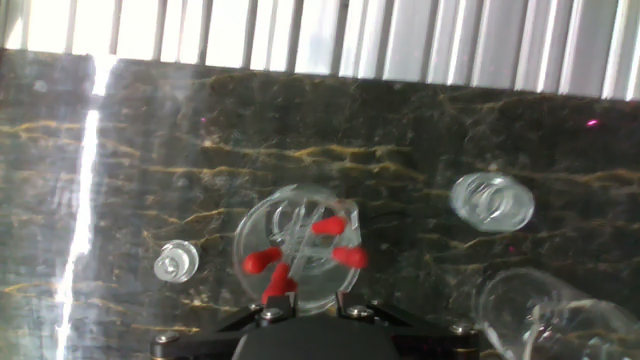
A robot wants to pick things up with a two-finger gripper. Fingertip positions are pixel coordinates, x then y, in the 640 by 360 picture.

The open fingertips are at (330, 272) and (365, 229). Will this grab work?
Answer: Yes

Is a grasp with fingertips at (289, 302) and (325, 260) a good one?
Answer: No

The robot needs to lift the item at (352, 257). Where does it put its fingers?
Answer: [[347, 229], [348, 273]]

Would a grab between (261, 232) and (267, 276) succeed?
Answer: Yes

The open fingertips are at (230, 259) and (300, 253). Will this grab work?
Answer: Yes

